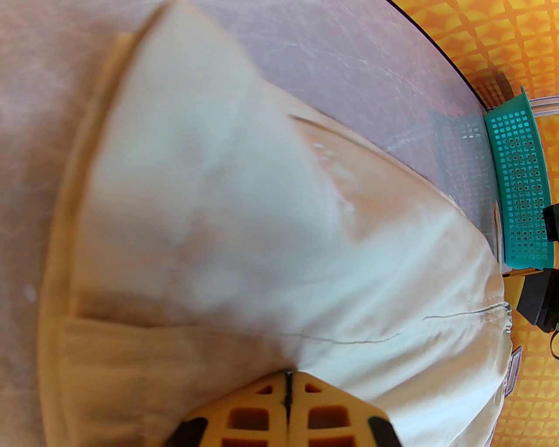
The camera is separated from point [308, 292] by 10.1cm.
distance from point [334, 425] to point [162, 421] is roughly 5.2cm
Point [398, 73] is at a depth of 18.0cm.
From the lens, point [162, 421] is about 7.0cm away.
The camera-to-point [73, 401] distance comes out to 5.5cm.
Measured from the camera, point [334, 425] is 6.5cm away.
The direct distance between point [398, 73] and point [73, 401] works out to 25.7cm.
